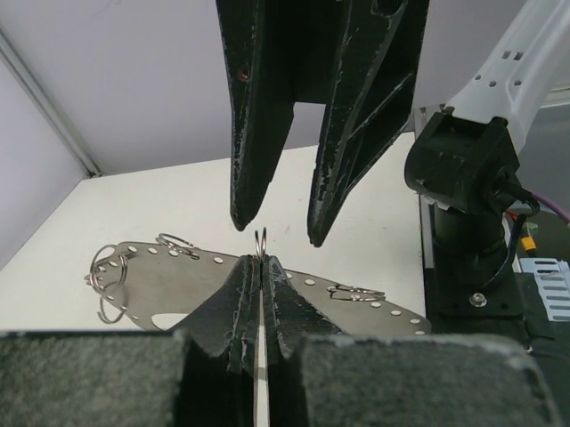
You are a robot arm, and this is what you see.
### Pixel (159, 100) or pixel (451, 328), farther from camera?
Pixel (159, 100)

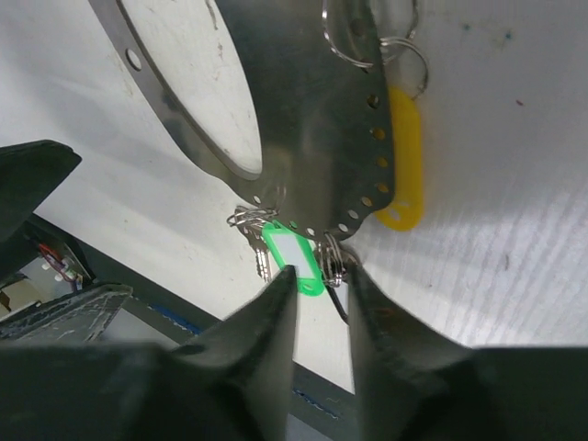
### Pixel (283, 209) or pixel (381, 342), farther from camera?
Pixel (283, 209)

